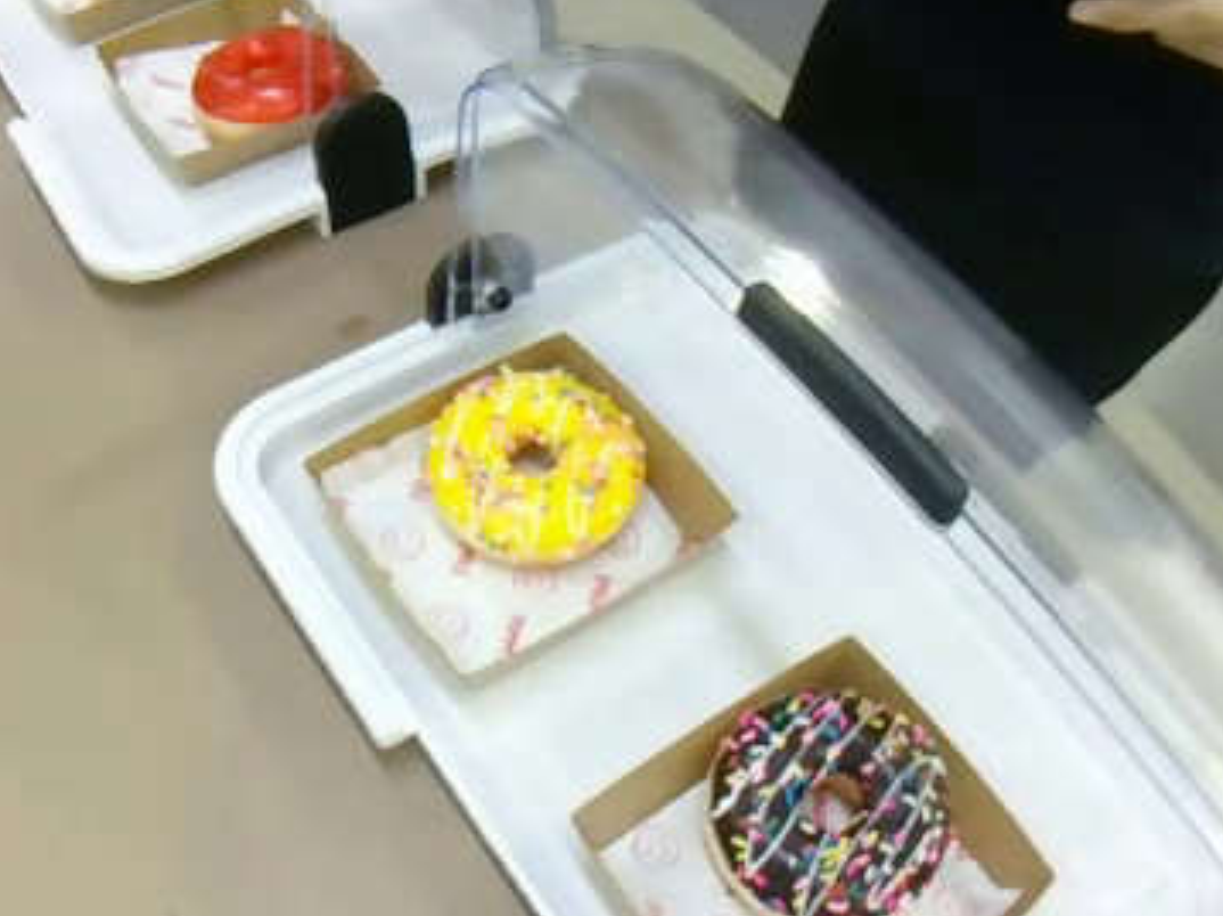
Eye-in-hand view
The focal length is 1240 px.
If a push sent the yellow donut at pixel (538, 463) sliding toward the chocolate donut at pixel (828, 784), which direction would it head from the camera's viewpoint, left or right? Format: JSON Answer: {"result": "right"}
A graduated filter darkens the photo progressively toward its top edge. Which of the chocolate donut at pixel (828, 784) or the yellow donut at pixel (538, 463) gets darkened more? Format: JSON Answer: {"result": "the yellow donut"}
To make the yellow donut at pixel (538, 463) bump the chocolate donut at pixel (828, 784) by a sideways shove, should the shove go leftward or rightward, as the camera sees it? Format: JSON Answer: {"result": "rightward"}
